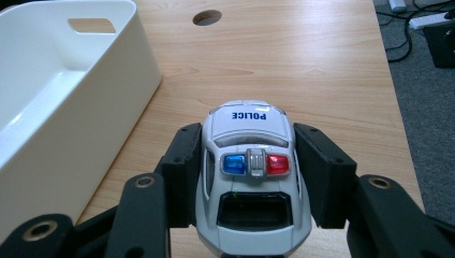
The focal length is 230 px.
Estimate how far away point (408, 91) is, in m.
1.006
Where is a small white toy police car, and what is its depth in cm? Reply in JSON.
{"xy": [253, 213], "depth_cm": 7.5}
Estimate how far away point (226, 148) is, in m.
0.082
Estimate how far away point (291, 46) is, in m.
0.308
